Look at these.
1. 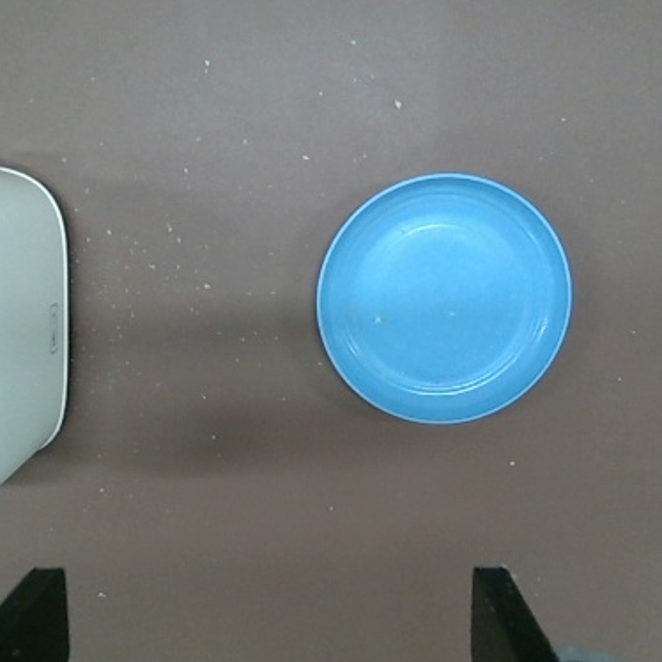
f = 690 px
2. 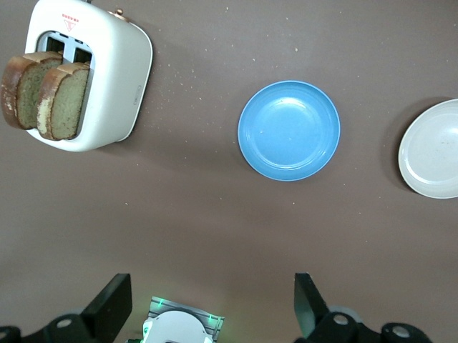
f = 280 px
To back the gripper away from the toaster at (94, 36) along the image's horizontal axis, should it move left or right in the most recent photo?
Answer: right
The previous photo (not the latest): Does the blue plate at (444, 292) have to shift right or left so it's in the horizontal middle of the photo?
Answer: left
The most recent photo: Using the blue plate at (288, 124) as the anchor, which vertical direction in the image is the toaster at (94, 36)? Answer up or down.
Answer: up
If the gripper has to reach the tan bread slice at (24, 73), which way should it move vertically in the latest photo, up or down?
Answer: up
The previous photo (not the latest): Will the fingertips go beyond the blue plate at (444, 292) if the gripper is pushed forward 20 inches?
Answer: yes
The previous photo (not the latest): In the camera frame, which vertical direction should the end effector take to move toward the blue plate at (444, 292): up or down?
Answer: up
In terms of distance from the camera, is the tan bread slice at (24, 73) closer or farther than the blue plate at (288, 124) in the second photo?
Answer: closer
